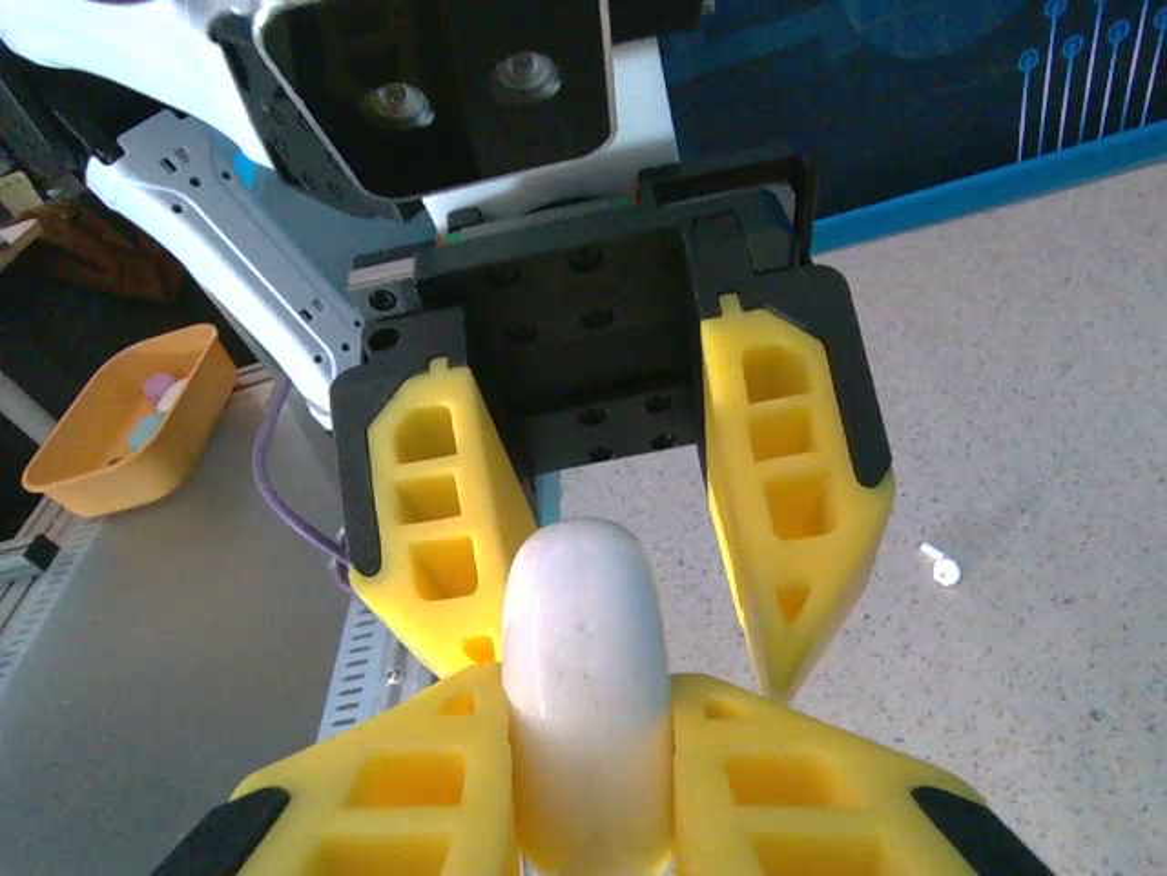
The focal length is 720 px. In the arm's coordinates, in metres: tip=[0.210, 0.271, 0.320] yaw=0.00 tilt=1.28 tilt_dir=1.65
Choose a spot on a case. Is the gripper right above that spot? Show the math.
Case: pixel (582, 659)
Going straight down, the gripper lands at: (596, 710)
Error right in the picture ≈ 0.003 m
Error up in the picture ≈ -0.004 m
Picture right, in the arm's axes = (cos(yaw), sin(yaw)) = (cos(0.00), sin(0.00)) = (1.000, 0.000)
Picture up, in the arm's axes = (-sin(yaw), cos(yaw)) = (0.000, 1.000)
Move = error right × picture right + error up × picture up = 0.003 × (1.000, 0.000) + (-0.004) × (0.000, 1.000) = (0.003, -0.004) m
Target = tip + move = (0.210, 0.271) + (0.003, -0.004) = (0.213, 0.267) m
Distance to move = √(0.003² + (-0.004)²) = 0.005 m
Lined up (within 0.02 m)? 0.005 < 0.02, so yes
